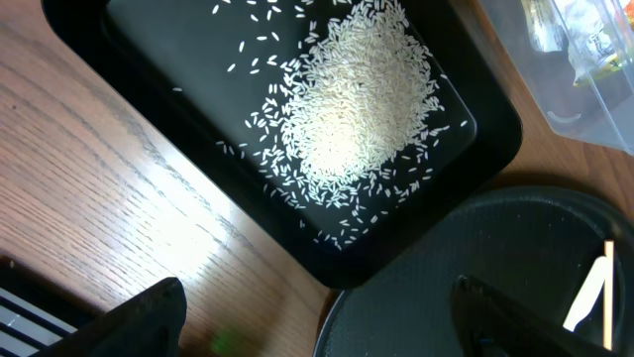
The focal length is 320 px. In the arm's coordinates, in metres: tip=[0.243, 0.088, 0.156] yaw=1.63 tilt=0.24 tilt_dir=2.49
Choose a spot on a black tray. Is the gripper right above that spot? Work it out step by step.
Black tray: pixel (153, 44)
Where the gripper would land: (286, 164)
Gap right in the image ≈ -0.089 m
Gap up in the image ≈ 0.086 m
Image right, in the arm's axes = (cos(yaw), sin(yaw)) = (cos(1.63), sin(1.63)) = (-0.059, 0.998)
Image up, in the arm's axes = (-sin(yaw), cos(yaw)) = (-0.998, -0.059)
Move = gap right × image right + gap up × image up = -0.089 × (-0.059, 0.998) + 0.086 × (-0.998, -0.059) = (-0.081, -0.094) m
Target = tip + move = (0.243, 0.088) + (-0.081, -0.094) = (0.162, -0.006) m
Length of the move = √((-0.081)² + (-0.094)²) = 0.124 m
Lined up (within 0.02 m)? 0.124 ≥ 0.02, so no
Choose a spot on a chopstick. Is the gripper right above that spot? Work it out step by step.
Chopstick: pixel (608, 288)
Where the gripper would land: (286, 164)
Gap right in the image ≈ 0.327 m
Gap up in the image ≈ -0.139 m
Image right, in the arm's axes = (cos(yaw), sin(yaw)) = (cos(1.63), sin(1.63)) = (-0.059, 0.998)
Image up, in the arm's axes = (-sin(yaw), cos(yaw)) = (-0.998, -0.059)
Move = gap right × image right + gap up × image up = 0.327 × (-0.059, 0.998) + (-0.139) × (-0.998, -0.059) = (0.119, 0.335) m
Target = tip + move = (0.243, 0.088) + (0.119, 0.335) = (0.362, 0.423) m
Length of the move = √(0.119² + 0.335²) = 0.356 m
Lined up (within 0.02 m)? 0.356 ≥ 0.02, so no
